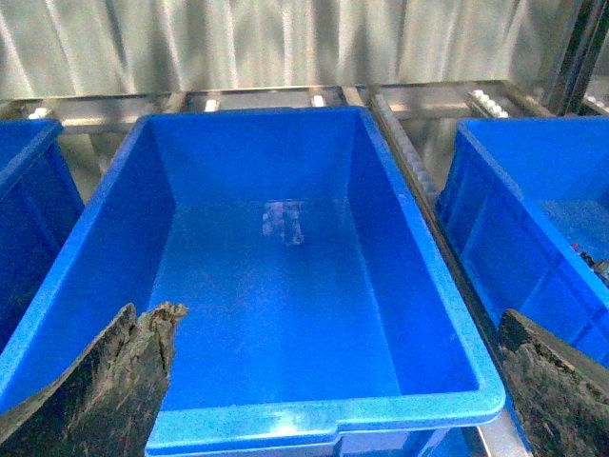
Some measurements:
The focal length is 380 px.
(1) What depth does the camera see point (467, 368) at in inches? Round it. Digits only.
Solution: 11
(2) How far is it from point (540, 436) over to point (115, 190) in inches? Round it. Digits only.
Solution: 19
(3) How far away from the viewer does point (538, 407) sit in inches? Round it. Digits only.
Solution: 3
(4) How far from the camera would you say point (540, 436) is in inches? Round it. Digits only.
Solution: 3
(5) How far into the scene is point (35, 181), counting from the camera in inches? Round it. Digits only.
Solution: 21
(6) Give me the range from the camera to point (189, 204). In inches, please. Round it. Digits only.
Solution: 28
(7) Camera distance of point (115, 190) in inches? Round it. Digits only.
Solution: 19
